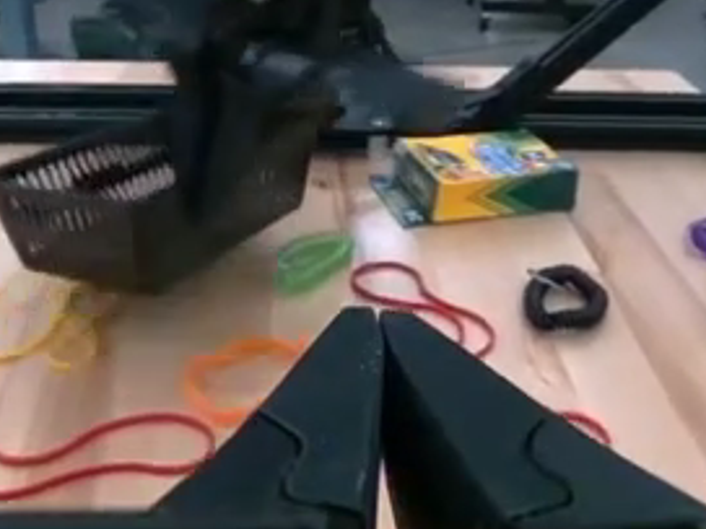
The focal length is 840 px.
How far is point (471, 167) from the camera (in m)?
0.53
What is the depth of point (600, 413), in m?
0.36
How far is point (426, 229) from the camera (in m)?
0.51
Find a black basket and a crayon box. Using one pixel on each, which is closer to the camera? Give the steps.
Black basket: pixel (86, 198), depth ~ 36.6 cm
Crayon box: pixel (491, 175), depth ~ 51.5 cm
Compare the depths: 36.6 < 51.5
Closer: black basket
